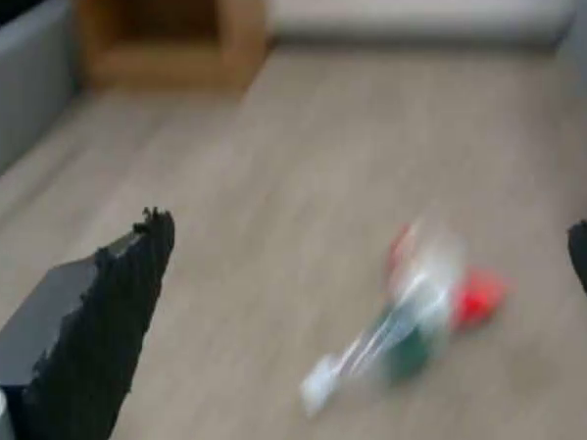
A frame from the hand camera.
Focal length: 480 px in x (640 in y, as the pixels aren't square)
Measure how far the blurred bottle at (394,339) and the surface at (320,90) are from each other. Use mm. 743 mm
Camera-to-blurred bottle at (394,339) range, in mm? 524 mm
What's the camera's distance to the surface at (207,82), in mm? 1192 mm
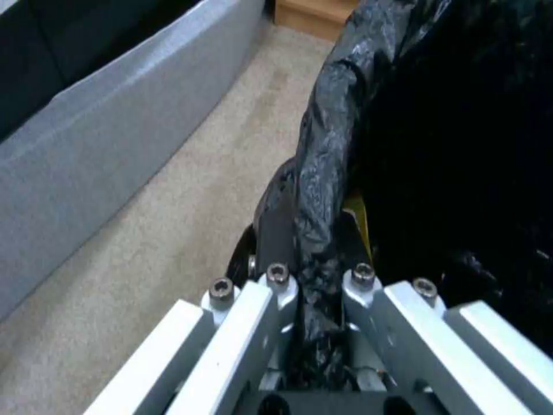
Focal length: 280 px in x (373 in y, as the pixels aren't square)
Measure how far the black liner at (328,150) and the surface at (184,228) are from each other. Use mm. 453 mm
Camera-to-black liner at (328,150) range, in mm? 113 mm
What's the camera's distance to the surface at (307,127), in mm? 120 mm
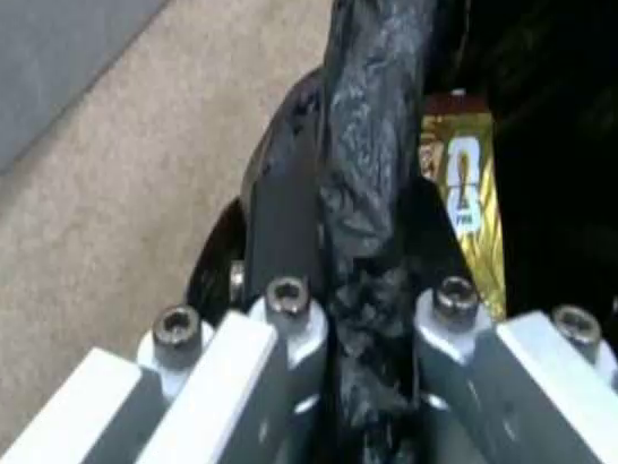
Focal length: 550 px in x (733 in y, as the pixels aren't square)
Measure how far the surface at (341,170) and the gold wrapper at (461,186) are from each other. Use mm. 133 mm
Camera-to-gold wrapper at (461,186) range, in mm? 227 mm
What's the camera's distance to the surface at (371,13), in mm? 113 mm
